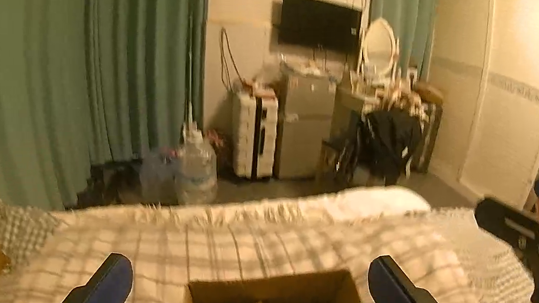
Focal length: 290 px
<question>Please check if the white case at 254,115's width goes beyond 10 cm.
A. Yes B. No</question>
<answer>A</answer>
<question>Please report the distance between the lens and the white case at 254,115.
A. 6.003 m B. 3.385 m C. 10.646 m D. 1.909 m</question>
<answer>D</answer>
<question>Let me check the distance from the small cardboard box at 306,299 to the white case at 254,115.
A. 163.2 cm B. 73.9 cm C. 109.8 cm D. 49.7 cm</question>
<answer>A</answer>
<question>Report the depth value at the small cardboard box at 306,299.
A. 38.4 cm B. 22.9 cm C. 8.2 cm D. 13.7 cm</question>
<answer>A</answer>
